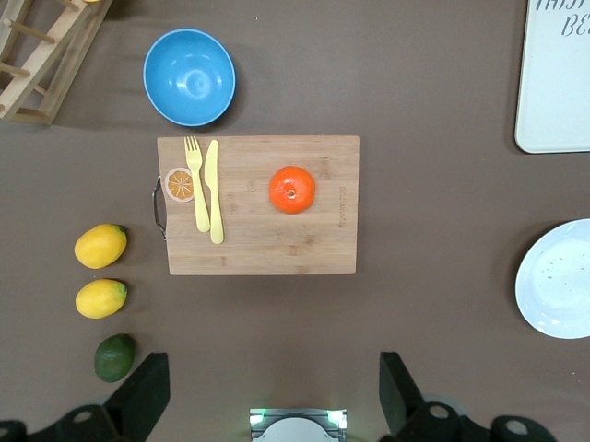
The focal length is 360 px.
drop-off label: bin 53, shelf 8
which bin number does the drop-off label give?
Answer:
the label says bin 53.
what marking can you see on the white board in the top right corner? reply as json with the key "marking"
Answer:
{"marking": "dark lettering"}
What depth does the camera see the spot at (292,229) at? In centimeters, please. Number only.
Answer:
61.6
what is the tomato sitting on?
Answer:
the cutting board
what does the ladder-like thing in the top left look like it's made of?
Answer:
it looks like it's made of light wood.
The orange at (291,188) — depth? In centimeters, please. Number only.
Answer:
54.5
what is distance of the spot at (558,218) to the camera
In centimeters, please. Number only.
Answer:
62.7
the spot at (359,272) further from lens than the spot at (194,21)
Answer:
Yes
